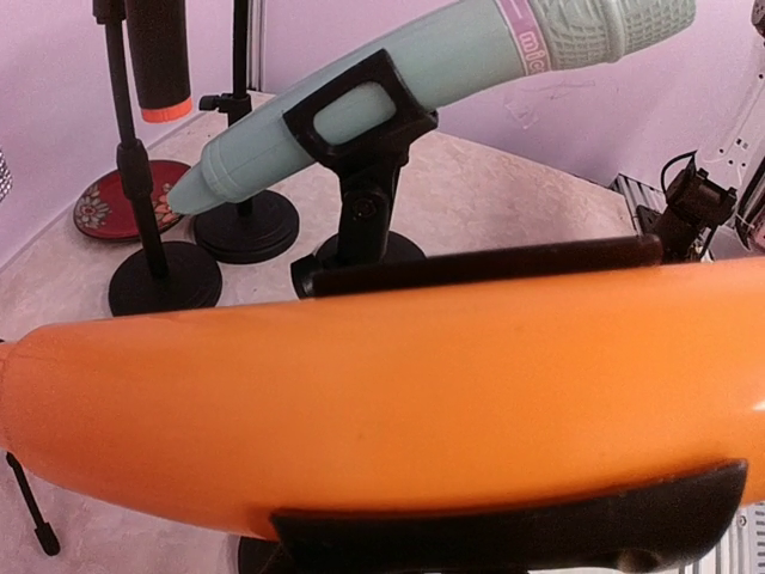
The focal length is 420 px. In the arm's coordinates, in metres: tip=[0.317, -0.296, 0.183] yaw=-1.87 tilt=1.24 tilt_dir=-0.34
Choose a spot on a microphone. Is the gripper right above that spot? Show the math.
Microphone: pixel (155, 23)
Where the gripper would land: (389, 496)
Gap right in the picture: about -0.131 m
Gap up in the picture: about 0.193 m
Picture right, in the arm's axes = (cos(yaw), sin(yaw)) = (cos(-1.87), sin(-1.87)) = (-0.295, -0.956)
Picture up, in the arm's axes = (-sin(yaw), cos(yaw)) = (0.956, -0.295)
Move = gap right * picture right + gap up * picture up = -0.131 * (-0.295, -0.956) + 0.193 * (0.956, -0.295) = (0.223, 0.068) m
Goal = tip + move = (0.317, -0.296) + (0.223, 0.068) = (0.540, -0.228) m
Distance to move = sqrt(0.223^2 + 0.068^2) = 0.233 m
Lined up (within 0.02 m)? 0.233 >= 0.02, so no
